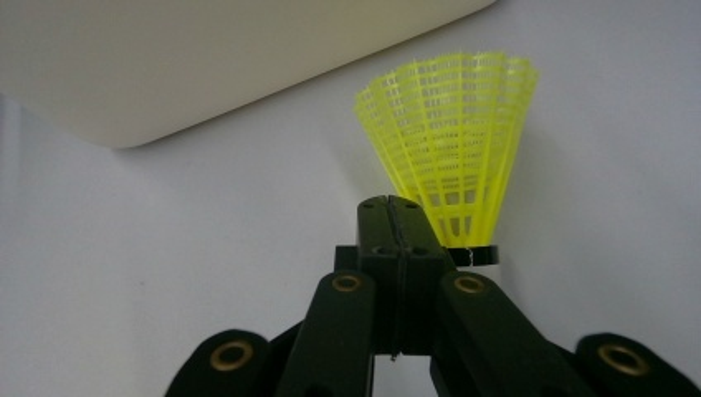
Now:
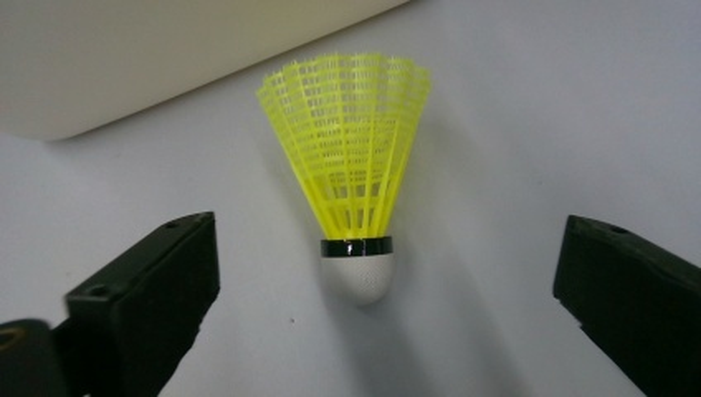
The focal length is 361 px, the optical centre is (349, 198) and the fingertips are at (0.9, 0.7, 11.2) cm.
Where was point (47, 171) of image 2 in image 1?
[116, 179]
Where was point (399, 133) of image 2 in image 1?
[512, 135]
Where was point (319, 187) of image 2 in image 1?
[425, 193]
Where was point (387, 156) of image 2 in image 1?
[501, 159]
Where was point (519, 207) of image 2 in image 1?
[622, 217]
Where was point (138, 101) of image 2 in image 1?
[212, 109]
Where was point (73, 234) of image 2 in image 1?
[146, 243]
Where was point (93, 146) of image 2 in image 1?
[162, 154]
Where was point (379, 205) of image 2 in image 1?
[488, 212]
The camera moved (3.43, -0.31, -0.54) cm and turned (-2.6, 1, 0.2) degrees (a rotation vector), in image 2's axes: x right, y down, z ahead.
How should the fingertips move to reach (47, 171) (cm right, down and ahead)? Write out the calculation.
Match in image 1: (116, 179)
Lens distortion: small
With the camera's turn undone = (116, 179) rotated by (2.6, -1, -0.2) degrees = (106, 163)
Shift in x = 106 − 47 = 59 px
Pixels from centre = 106 − 349 = -243 px
Depth = (focal length × move right − pixels from centre × move ahead) / shift = (361 × 3.43 − (-243) × (-0.54)) / 59 = (1238.23 − 131.22) / 59 = 1107.01 / 59 = 18.8 cm
Right of the camera ≈ -16.0 cm
Down from the camera ≈ -1.4 cm
Offset = (right, down, depth) − fingertips = (-16.0, -1.4, 18.8) − (0.9, 0.7, 11.2) = (-16.9, -2.1, 7.6) cm
Would the fingertips close on that exact spot? no
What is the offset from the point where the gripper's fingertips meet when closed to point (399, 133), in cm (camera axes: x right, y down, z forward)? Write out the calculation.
Match in image 1: (512, 135)
Lens distortion: small
With the camera's turn undone = (512, 135) rotated by (2.6, -1, -0.2) degrees = (506, 118)
Shift in x = 506 − 399 = 107 px
Pixels from centre = 506 − 349 = 157 px
Depth = (focal length × move right − pixels from centre × move ahead) / shift = (361 × 3.43 − 157 × (-0.54)) / 107 = (1238.23 − (-84.78)) / 107 = 1323.01 / 107 = 12.4 cm
Right of the camera = (x − centre x) × depth / focal length = (399 − 349) × 12.4 / 361 = 1.7 cm
Down from the camera = (y − centre y) × depth / focal length = (133 − 198) × 12.4 / 361 = -2.2 cm
Offset = (right, down, depth) − fingertips = (1.7, -2.2, 12.4) − (0.9, 0.7, 11.2) = (0.8, -2.9, 1.2) cm
Would the fingertips close on that exact spot? no
